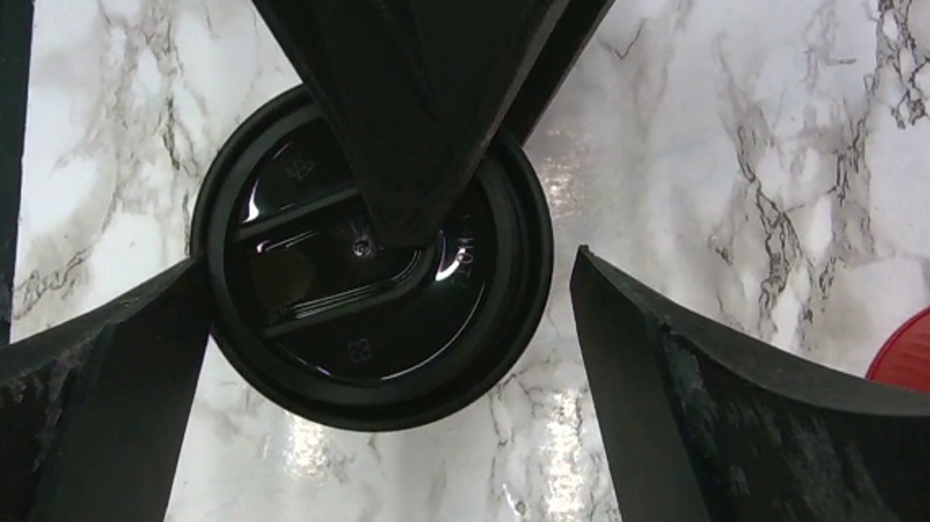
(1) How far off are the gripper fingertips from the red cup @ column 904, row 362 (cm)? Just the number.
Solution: 18.8
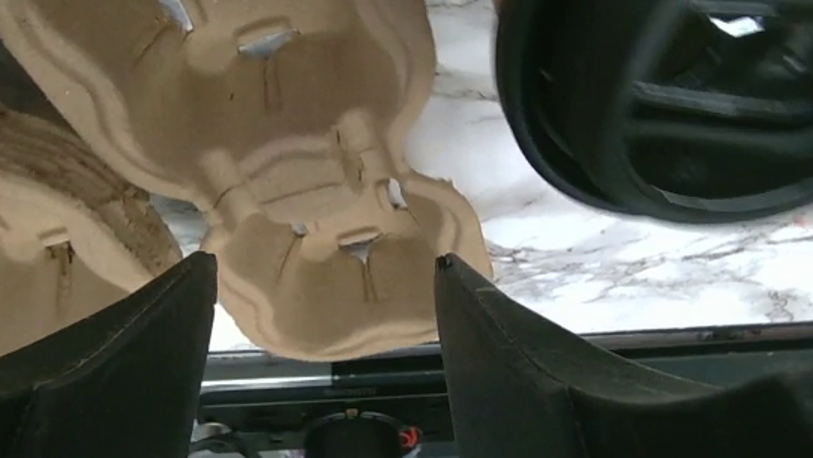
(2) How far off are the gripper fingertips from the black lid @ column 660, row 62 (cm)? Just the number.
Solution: 8.9
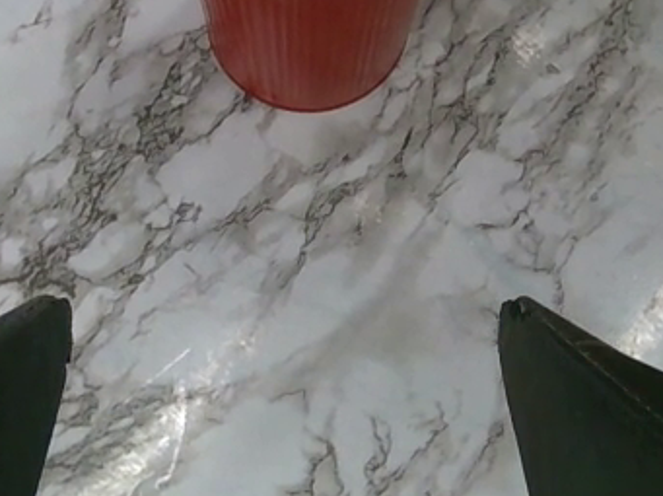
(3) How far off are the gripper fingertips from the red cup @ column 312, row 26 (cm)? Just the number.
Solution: 17.0
